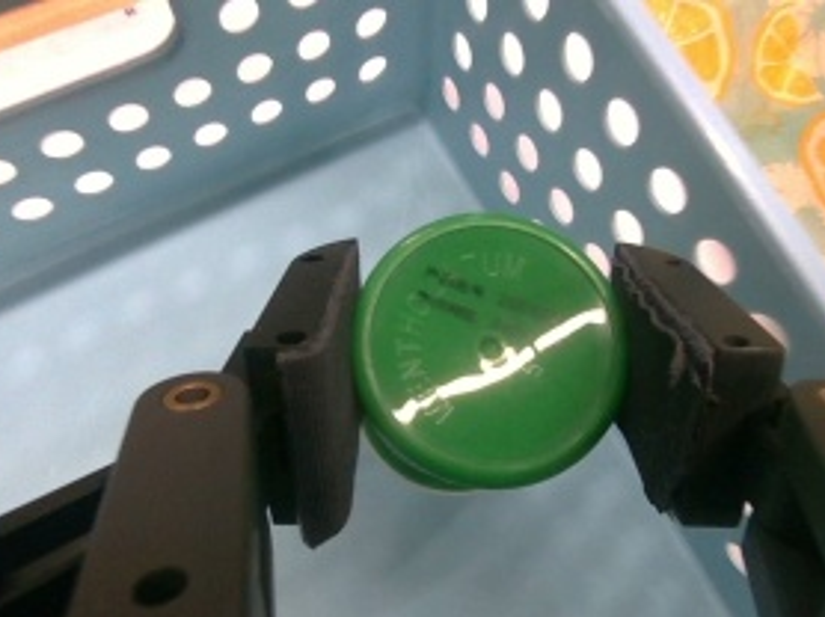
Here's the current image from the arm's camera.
Would a 0.05m slot accommodate the green cap widthwise?
[a] Yes
[b] No
[a] Yes

Could you estimate how far the green cap is from the camera?
[a] 0.170m
[b] 0.318m
[c] 0.090m
[c] 0.090m

